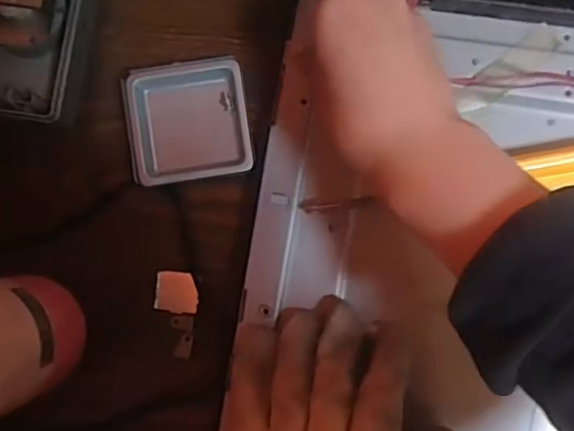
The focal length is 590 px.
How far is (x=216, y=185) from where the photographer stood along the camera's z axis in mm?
362

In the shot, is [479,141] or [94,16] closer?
[479,141]

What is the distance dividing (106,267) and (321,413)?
0.158 m

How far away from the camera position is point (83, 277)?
0.363 m

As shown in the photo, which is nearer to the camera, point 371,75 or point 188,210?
point 371,75

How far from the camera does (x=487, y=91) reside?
32.2 centimetres

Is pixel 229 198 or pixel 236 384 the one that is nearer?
pixel 236 384

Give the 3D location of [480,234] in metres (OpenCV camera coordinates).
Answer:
(0.068, 0.007, 0.207)

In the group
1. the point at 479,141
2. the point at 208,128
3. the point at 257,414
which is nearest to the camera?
the point at 479,141

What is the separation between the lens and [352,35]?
0.824 ft

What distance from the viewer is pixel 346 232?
333 millimetres

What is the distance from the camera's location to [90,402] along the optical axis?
35.8 cm

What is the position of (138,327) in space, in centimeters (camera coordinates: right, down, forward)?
(-9.0, 6.8, 36.1)

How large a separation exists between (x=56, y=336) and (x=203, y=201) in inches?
4.43

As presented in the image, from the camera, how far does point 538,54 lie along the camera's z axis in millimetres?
320

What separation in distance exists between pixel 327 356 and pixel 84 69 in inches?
8.80

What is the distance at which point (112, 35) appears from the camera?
36.9 cm

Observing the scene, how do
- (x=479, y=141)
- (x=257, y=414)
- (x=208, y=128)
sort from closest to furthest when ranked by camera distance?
(x=479, y=141) < (x=257, y=414) < (x=208, y=128)

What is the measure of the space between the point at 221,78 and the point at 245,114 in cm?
2.7

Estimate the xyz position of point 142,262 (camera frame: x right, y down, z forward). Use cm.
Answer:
(-8.9, 2.9, 36.4)

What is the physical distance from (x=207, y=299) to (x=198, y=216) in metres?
0.051

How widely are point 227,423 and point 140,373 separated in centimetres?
6.8

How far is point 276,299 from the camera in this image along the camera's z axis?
13.16 inches
